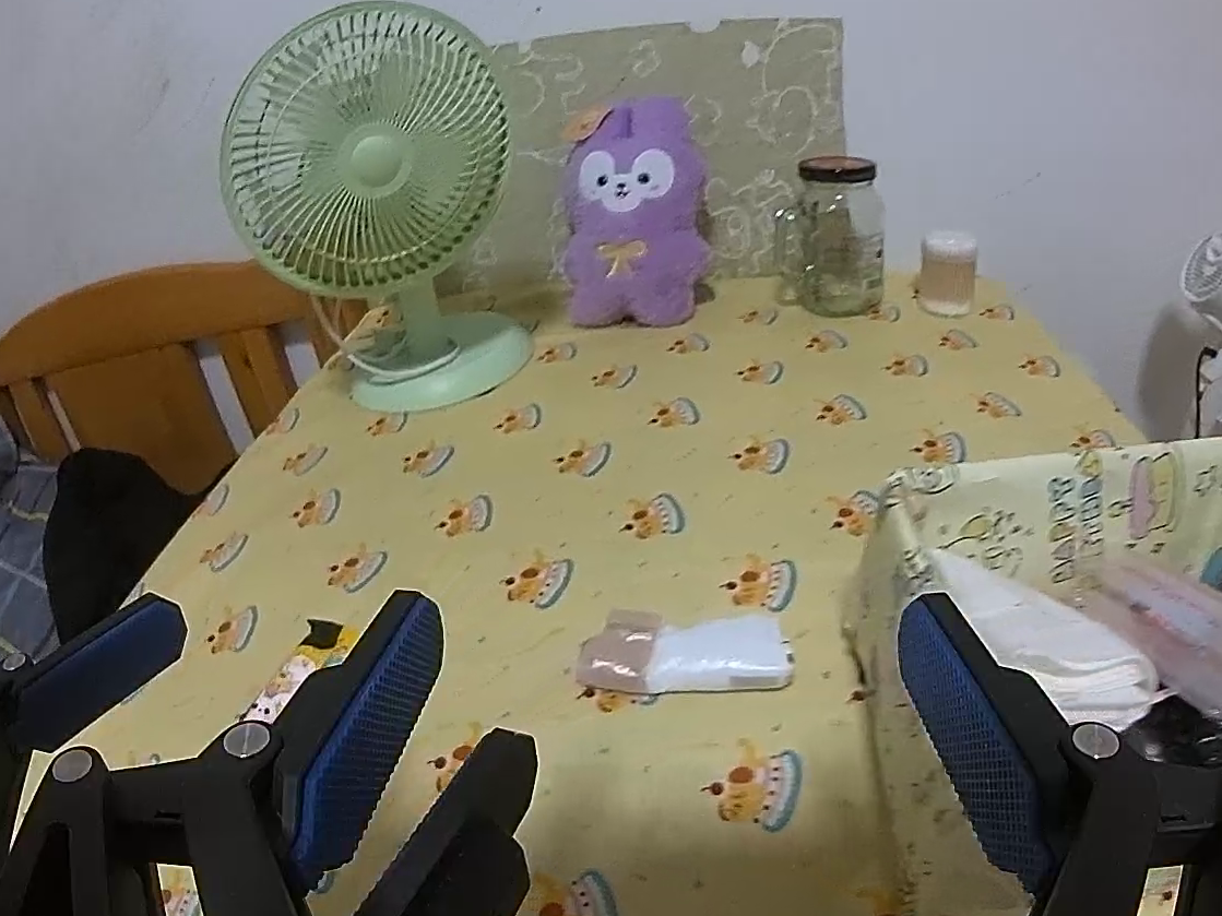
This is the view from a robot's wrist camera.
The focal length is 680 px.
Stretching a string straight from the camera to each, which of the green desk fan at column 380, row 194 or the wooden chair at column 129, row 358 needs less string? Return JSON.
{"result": "the green desk fan"}
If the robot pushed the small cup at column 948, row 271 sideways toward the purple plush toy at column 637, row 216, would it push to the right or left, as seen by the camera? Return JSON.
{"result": "left"}
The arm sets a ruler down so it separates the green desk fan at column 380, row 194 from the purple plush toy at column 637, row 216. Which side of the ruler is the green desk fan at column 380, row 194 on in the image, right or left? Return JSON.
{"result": "left"}
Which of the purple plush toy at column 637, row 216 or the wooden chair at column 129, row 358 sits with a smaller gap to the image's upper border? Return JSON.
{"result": "the purple plush toy"}
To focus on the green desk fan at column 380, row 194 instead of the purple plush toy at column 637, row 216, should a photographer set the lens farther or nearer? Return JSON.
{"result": "nearer"}
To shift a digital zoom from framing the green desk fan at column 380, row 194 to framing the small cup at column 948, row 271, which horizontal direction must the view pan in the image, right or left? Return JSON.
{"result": "right"}
